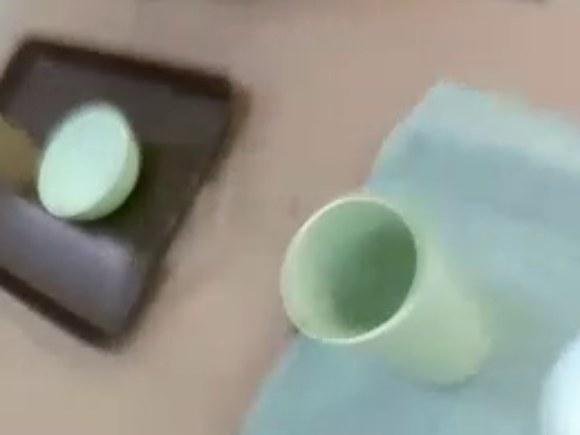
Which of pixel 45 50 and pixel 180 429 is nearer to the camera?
pixel 180 429

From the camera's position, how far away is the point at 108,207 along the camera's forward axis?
29.67 inches

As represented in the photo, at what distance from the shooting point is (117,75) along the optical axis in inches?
34.43

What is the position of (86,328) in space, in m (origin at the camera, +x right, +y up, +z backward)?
(-0.191, -0.104, -0.745)

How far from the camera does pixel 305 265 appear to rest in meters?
0.48

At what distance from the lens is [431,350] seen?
48.5 centimetres

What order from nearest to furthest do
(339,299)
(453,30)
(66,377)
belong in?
(339,299) → (453,30) → (66,377)

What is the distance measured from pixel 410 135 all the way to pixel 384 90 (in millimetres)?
78

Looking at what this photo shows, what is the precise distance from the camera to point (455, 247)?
0.60 meters

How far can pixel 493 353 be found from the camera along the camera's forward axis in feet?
1.82

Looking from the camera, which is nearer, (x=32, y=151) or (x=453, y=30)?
(x=453, y=30)

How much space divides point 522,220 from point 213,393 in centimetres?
28.7

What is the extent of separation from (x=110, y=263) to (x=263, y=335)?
0.20m

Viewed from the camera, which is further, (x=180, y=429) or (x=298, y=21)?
(x=298, y=21)

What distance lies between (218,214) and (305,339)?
177mm

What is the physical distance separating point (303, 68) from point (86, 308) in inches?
12.19

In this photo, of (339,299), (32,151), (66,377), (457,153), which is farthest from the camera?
(32,151)

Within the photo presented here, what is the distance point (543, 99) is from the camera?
0.61m

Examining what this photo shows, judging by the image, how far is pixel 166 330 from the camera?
71.1 cm

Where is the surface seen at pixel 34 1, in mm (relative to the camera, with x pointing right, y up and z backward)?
(-333, 295, -1028)

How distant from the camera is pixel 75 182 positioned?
0.76 m

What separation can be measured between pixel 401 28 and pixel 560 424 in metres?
0.38

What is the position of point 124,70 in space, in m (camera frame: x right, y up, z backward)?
(-0.177, 0.161, -0.864)
